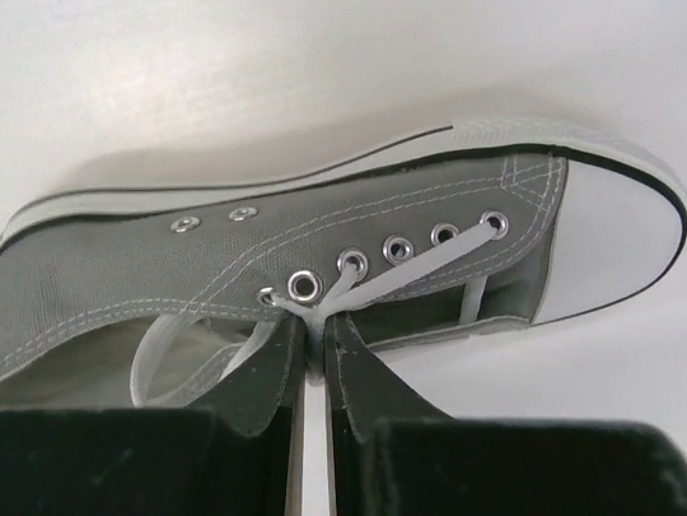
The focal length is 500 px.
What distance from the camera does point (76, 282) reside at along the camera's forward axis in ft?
0.464

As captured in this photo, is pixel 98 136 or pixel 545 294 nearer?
pixel 545 294

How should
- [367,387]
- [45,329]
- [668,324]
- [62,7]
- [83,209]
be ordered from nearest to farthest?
[367,387] < [45,329] < [83,209] < [62,7] < [668,324]

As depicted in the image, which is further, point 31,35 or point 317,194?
point 31,35

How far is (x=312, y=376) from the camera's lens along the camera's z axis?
133 millimetres

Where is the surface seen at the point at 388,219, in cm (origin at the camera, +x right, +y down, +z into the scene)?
(1.3, -1.1, 14.3)

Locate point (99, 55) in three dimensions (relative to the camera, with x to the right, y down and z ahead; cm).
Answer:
(-9.8, -8.1, 19.4)

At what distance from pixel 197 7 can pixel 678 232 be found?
0.196 meters

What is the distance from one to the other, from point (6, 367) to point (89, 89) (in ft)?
0.383

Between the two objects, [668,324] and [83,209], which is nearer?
[83,209]

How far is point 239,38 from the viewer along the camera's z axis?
0.197 m

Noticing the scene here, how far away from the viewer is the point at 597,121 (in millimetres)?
217

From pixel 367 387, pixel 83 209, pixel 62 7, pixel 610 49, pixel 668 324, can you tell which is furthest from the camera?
pixel 668 324

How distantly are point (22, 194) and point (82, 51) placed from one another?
64mm

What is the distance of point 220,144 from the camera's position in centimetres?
20.6

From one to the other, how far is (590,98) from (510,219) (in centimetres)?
10.3

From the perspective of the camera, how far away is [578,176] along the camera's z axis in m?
0.163

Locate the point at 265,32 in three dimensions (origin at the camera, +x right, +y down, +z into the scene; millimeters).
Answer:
(-31, -91, 197)

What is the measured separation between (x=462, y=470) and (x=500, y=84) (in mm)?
207

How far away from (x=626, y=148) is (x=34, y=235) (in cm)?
19.7

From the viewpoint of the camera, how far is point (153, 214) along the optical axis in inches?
6.09

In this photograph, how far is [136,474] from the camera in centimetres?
3.1

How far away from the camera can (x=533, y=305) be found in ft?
0.562
